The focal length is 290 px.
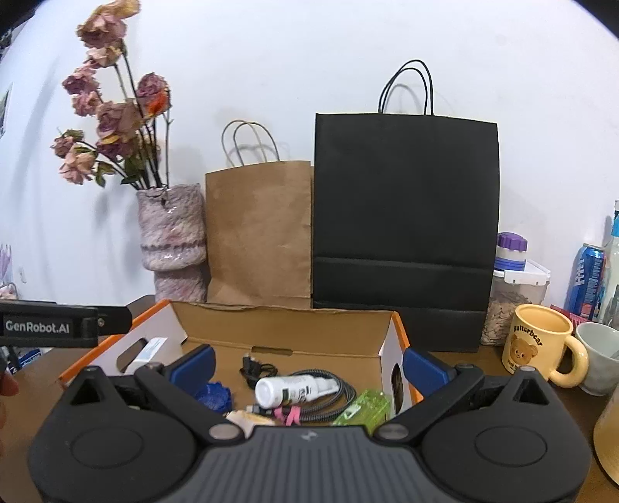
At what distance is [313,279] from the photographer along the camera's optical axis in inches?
15.91

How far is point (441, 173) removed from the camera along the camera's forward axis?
0.321 metres

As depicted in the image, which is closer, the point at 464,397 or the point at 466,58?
the point at 464,397

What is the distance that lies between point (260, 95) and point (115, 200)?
46.8 centimetres

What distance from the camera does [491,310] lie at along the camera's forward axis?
0.364m

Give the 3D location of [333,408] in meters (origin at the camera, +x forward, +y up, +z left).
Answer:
(0.274, -0.132, -0.023)

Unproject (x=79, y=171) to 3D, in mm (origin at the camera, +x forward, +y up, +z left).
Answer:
(353, 187, 403)

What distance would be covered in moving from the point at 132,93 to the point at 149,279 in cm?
48.1

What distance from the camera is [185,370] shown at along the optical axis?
0.327ft

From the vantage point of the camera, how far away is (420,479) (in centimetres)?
4.0

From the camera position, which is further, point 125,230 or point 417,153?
point 125,230

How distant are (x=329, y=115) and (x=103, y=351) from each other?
40.6cm

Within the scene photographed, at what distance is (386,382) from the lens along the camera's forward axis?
1.011 ft

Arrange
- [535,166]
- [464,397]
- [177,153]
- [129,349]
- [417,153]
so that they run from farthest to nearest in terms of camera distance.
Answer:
[177,153] → [535,166] → [417,153] → [129,349] → [464,397]

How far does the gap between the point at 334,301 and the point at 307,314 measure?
0.053m

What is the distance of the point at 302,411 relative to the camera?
259mm

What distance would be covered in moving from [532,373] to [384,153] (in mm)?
329

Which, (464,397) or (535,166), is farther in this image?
(535,166)

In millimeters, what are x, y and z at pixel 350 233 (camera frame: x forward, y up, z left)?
(376, 61, -52)

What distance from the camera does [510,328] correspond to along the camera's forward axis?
0.323 meters

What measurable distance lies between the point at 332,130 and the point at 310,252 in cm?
18.8

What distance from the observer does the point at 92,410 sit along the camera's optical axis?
0.051 metres

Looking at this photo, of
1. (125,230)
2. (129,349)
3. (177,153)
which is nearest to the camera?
(129,349)
